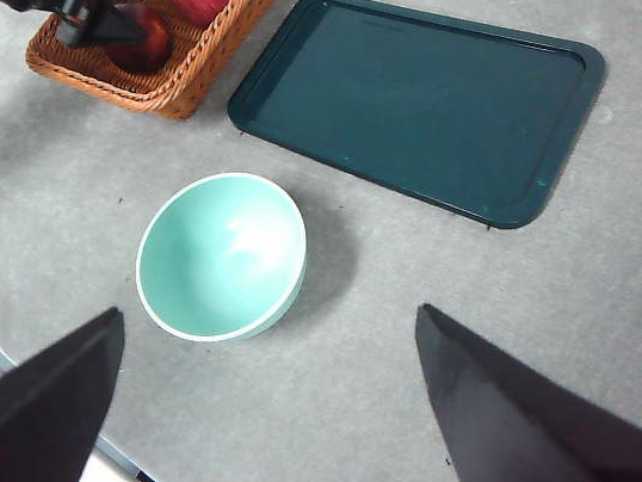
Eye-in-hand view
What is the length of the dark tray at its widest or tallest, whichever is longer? 27.0 cm.
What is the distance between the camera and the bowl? 41.7 cm.
